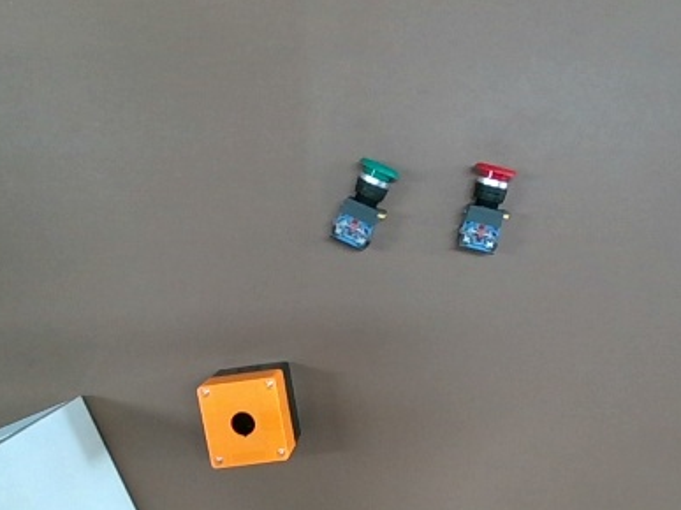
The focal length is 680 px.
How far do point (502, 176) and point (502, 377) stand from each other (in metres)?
0.192

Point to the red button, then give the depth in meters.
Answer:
(488, 206), 0.619 meters

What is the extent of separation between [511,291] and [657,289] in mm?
138

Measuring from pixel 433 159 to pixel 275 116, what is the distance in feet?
0.498

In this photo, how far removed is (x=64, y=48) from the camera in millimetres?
670

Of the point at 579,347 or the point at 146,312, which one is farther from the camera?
the point at 146,312

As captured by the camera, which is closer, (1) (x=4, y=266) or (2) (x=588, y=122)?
(2) (x=588, y=122)

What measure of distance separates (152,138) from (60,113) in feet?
0.294

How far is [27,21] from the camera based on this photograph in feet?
2.205

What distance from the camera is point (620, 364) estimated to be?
62.7 cm

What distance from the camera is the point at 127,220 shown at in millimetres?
677

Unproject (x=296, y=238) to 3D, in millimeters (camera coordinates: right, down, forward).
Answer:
(-40, -15, 657)

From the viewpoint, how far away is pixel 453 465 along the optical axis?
2.154 ft

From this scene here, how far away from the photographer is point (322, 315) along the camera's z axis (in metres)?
0.660

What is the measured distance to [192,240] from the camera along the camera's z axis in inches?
26.38

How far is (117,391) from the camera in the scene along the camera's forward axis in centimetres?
69.3

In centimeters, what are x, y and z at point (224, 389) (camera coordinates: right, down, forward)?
(-10.3, 12.1, 61.4)
